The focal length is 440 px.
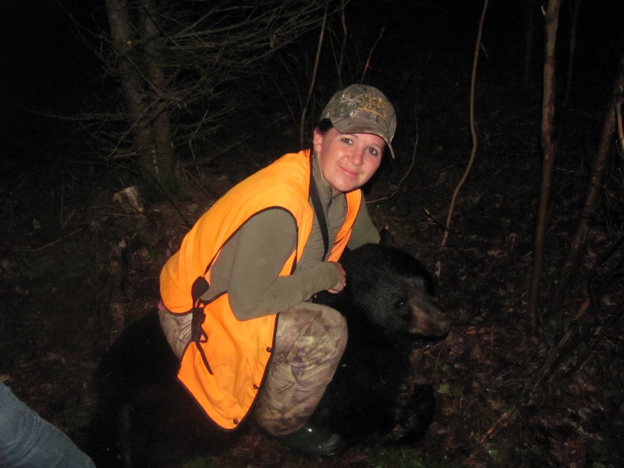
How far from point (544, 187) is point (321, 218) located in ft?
5.08

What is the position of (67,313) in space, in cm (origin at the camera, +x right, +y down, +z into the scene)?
(-249, 81, 450)

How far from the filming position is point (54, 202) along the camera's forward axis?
19.1 feet

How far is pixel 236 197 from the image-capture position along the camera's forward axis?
2.46 meters

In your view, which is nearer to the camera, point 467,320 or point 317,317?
point 317,317

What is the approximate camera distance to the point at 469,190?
16.3 feet

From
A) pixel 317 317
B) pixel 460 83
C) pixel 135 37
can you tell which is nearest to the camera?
pixel 317 317

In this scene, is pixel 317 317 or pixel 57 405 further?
pixel 57 405

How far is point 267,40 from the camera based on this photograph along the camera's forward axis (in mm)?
5219

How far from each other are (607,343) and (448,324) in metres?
1.16

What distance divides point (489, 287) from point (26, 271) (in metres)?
4.91

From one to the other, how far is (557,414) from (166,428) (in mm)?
2813

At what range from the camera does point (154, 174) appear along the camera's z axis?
17.9 ft

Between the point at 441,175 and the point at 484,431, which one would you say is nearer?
the point at 484,431

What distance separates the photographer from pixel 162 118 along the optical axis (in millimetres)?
5113

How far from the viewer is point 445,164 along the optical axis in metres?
5.49

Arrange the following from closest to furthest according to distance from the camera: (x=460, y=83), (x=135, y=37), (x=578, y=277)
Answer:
(x=578, y=277), (x=135, y=37), (x=460, y=83)

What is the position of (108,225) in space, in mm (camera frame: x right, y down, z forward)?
(-2460, -108, 5344)

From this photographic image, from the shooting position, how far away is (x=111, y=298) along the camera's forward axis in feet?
15.0

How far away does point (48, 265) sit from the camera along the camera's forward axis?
5.00m

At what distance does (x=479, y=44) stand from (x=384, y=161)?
96.4 inches

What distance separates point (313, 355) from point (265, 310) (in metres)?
0.51

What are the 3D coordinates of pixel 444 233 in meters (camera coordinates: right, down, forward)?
(1.38, 0.00, 4.61)
